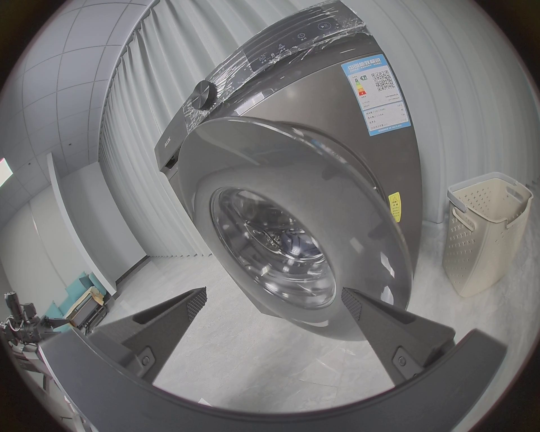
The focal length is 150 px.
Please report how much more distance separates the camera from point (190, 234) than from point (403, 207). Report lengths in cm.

I'd say 127.5 centimeters.

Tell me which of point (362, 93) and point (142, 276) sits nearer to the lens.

Looks like point (362, 93).

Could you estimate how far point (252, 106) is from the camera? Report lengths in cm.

Approximately 20.6 centimeters.

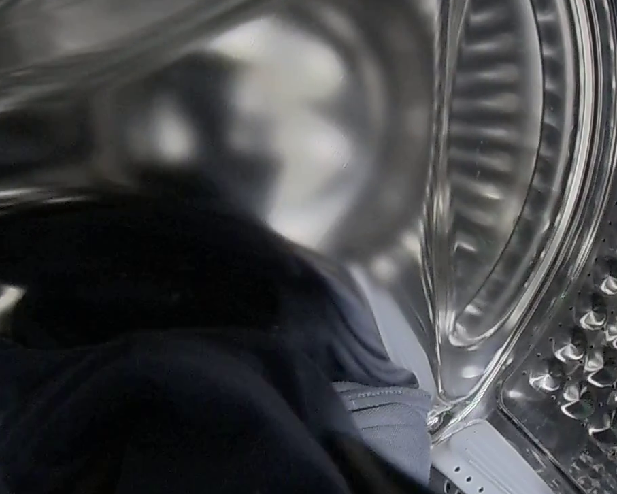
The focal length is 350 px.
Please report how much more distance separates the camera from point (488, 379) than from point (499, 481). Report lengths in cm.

I'd say 7.0 centimeters.

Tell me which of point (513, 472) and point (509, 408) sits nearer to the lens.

Looks like point (513, 472).

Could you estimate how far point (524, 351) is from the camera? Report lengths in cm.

Approximately 25.6 centimeters.

